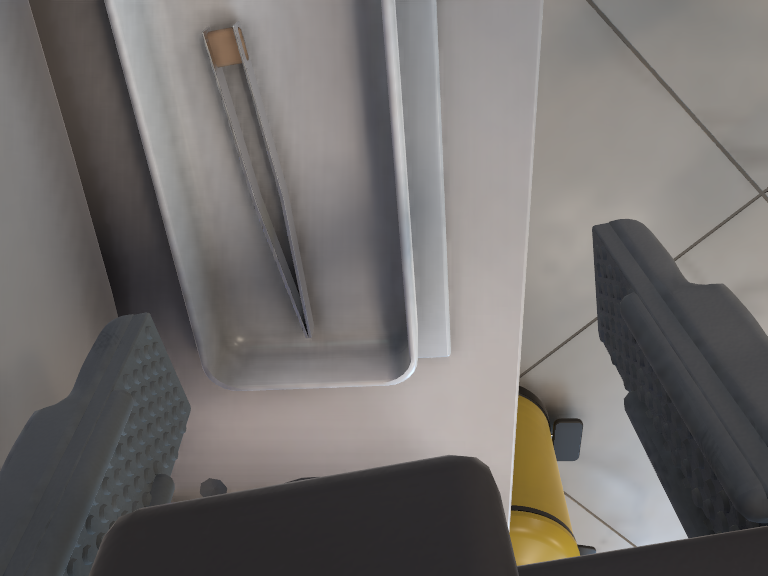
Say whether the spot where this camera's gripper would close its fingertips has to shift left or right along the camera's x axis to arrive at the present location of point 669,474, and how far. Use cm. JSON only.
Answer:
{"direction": "right", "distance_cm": 4.8}

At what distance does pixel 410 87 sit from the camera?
23.5 centimetres

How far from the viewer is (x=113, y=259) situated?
279 mm

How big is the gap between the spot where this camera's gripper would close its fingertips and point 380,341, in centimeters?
12.5

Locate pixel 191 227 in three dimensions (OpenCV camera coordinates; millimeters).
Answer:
(-68, -21, 252)

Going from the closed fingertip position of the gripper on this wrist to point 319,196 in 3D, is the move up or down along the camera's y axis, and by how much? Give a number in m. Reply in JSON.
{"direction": "up", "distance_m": 0.040}

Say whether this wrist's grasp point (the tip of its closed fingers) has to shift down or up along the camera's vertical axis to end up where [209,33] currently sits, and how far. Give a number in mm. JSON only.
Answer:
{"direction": "up", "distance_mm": 86}

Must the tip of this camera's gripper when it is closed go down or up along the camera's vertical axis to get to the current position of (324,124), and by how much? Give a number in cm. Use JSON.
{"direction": "up", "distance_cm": 6.2}

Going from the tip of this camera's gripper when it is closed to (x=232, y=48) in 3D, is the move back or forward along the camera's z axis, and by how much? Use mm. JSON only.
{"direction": "forward", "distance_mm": 64}

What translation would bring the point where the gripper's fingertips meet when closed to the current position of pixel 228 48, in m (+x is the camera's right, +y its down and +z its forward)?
(-0.047, -0.082, 0.064)

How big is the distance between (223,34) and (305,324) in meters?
0.11

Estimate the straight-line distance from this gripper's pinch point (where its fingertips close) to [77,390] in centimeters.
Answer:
6.2

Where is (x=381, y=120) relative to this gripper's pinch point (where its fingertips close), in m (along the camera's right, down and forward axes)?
(0.000, -0.063, 0.080)

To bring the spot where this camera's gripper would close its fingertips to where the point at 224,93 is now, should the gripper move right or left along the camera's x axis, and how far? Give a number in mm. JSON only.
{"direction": "left", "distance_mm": 50}

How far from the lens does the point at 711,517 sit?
0.10m

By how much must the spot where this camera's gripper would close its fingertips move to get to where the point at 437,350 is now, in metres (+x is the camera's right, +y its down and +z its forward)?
(0.023, 0.018, 0.132)

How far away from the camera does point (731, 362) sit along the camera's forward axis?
4.05 inches

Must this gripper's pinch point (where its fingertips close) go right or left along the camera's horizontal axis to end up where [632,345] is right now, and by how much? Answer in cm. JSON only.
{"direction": "right", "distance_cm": 4.7}
